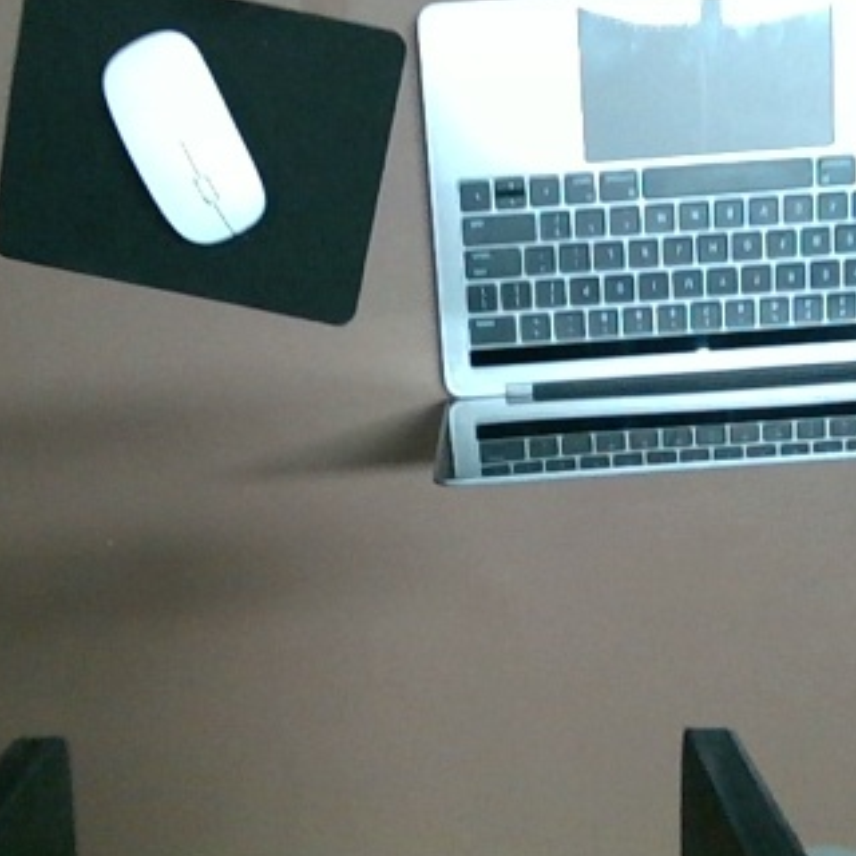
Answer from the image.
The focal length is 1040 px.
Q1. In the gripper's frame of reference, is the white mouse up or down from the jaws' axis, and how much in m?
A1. up: 0.153 meters

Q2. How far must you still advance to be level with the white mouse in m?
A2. ~0.388 meters

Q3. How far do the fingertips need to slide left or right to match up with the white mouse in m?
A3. left: 0.132 meters

